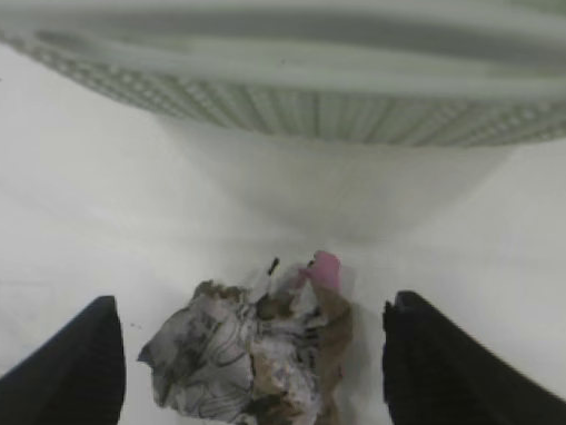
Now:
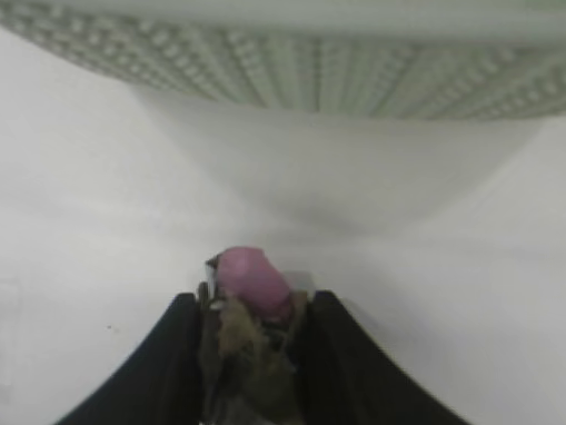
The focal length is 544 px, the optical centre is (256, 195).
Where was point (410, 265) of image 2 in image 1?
[398, 271]
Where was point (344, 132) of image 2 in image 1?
[340, 154]
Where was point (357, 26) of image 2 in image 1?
[344, 87]
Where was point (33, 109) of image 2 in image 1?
[66, 131]
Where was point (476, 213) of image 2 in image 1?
[455, 225]
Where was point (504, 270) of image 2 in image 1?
[479, 276]
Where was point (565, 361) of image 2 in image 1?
[532, 355]
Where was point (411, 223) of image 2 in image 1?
[399, 234]
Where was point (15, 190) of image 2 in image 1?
[49, 203]
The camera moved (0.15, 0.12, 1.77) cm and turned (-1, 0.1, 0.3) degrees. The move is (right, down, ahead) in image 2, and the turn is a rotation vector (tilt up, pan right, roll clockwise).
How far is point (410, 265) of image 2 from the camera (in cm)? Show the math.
Same point in image 1: (398, 271)
Lens distortion: small
Corrected for the turn = (398, 271) rotated by (1, -0.1, -0.3) degrees = (397, 261)
Disparity in x = 397 - 410 = -13 px
Pixels from centre = 397 - 256 = 141 px
Depth = (focal length · move right - pixels from centre · move ahead) / disparity = (544 · 0.15 - 141 · 1.77) / (-13) = (81.6 - 249.57) / (-13) = -167.97 / (-13) = 12.9 cm
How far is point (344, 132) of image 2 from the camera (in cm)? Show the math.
Same point in image 1: (340, 154)
Lens distortion: small
Corrected for the turn = (340, 154) rotated by (1, -0.1, -0.3) degrees = (339, 144)
Disparity in y = 144 - 132 = 12 px
Pixels from centre = 144 - 195 = -51 px
Depth = (focal length · move down - pixels from centre · move ahead) / disparity = (544 · 0.12 - (-51) · 1.77) / 12 = (65.28 - (-90.27)) / 12 = 155.55 / 12 = 13.0 cm
